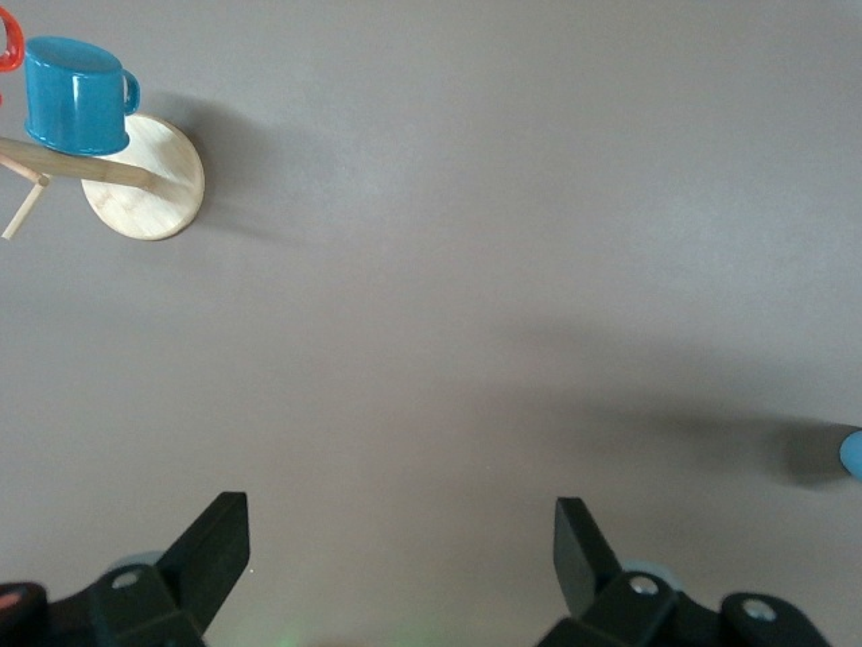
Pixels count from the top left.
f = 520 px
Where does the cup located at (x=82, y=95) sit relative to the end effector, in its frame, along all three axes? Write numbers in words. Left by twenty-seven centimetres; up by twenty-three centimetres; forward by twenty-seven centimetres
